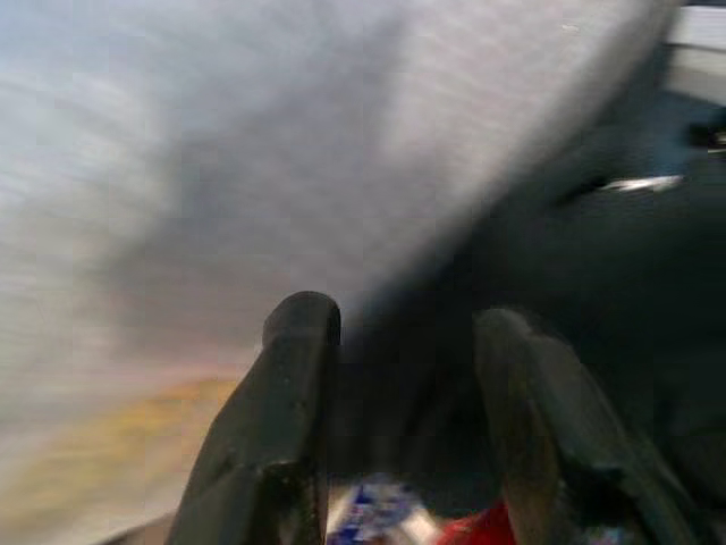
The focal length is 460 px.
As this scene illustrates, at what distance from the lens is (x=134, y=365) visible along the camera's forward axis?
0.385 ft

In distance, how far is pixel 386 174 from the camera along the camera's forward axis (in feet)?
0.439

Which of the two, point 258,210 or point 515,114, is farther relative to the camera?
point 515,114

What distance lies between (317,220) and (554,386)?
0.078m

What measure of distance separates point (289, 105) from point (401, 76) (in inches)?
1.24

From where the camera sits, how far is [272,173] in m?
0.105

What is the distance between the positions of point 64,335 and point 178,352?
31mm

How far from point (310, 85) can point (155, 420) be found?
0.111m

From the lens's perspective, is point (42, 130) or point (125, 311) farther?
point (125, 311)

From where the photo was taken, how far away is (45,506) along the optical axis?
14.4cm

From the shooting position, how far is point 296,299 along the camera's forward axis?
98 mm

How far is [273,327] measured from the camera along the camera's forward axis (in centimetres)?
8.7

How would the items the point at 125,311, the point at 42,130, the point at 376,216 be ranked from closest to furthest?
the point at 42,130
the point at 125,311
the point at 376,216

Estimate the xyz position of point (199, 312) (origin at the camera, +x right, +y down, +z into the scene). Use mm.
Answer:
(-43, 11, 118)

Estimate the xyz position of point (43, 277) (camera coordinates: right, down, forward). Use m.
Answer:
(-0.061, 0.001, 0.087)

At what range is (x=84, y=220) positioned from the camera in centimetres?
8.6

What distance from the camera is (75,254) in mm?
89

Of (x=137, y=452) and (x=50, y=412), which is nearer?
(x=50, y=412)

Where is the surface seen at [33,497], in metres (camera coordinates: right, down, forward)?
(-0.097, 0.066, 0.136)

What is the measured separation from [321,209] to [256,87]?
0.126ft

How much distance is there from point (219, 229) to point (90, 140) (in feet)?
0.104

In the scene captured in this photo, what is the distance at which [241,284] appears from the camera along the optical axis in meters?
0.121

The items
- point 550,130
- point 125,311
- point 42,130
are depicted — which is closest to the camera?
point 42,130
